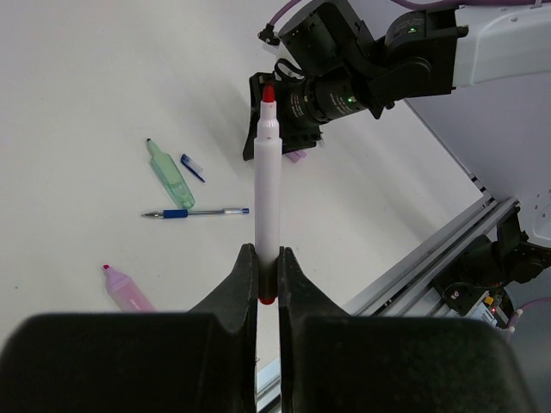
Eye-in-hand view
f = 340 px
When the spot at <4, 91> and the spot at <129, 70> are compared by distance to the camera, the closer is the spot at <4, 91>.
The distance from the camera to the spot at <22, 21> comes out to 18.6 inches.
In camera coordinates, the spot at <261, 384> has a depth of 3.4 inches.
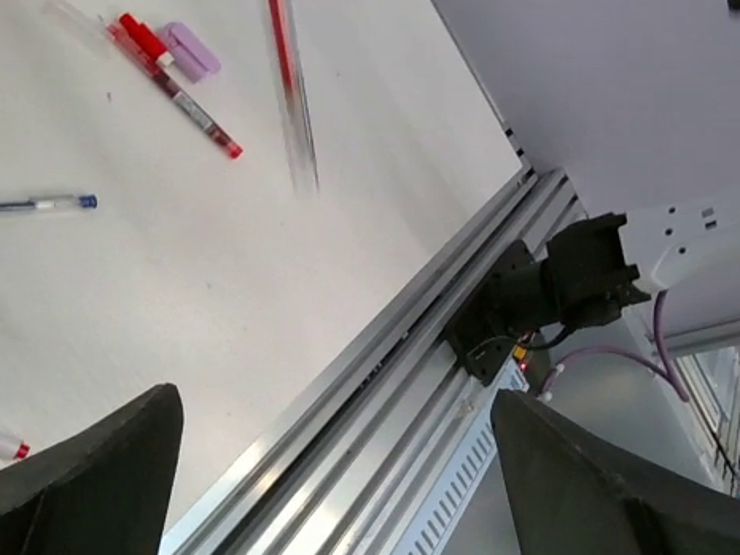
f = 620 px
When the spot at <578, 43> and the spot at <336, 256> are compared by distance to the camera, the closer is the spot at <336, 256>.
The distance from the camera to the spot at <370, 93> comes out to 23.7 inches.
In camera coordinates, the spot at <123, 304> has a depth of 14.0 inches.
